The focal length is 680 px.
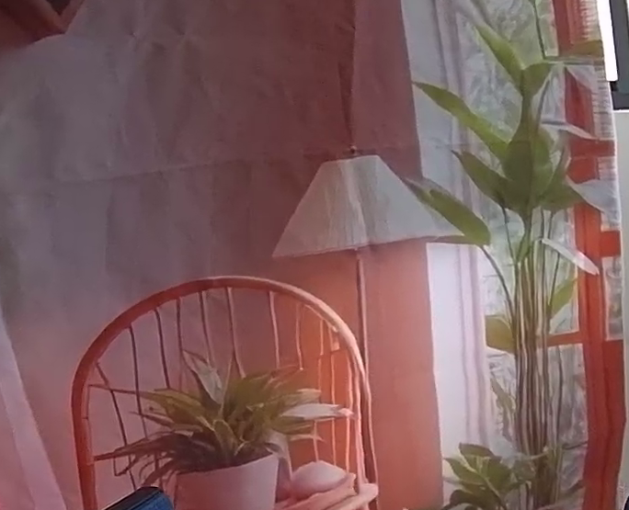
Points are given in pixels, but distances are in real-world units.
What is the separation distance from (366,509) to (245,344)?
12.68 inches

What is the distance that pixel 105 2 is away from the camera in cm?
78.8

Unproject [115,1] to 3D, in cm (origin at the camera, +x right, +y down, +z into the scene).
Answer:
(-25.2, -31.7, 79.1)

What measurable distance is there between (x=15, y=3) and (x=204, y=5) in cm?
24.1

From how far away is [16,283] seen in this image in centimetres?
78.2

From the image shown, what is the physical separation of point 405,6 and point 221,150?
33.3 cm

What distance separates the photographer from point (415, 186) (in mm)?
947

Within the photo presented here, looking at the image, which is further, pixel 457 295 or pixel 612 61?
pixel 612 61

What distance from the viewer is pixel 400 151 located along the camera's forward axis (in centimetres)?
93.5

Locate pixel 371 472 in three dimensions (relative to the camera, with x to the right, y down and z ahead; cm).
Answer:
(8.2, 32.2, 97.9)

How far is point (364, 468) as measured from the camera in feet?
3.195

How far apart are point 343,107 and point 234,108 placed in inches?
5.81

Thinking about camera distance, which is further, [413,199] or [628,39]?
[628,39]

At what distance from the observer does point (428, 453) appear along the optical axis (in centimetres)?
101.0

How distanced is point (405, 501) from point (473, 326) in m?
0.291

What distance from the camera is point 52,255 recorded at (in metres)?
0.795

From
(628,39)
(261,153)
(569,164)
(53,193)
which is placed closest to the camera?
(53,193)

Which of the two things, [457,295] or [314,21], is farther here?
[457,295]

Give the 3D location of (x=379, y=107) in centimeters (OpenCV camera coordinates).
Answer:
(8.5, -20.1, 91.9)

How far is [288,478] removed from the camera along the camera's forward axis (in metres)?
0.920

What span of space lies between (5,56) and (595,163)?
35.32 inches

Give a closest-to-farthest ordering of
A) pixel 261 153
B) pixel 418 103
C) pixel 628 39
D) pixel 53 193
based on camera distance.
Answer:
1. pixel 53 193
2. pixel 261 153
3. pixel 418 103
4. pixel 628 39

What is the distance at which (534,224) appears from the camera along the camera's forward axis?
40.50 inches
